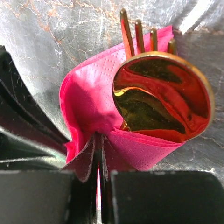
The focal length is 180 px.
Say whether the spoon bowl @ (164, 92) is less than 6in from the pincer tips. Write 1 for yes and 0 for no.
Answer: 1
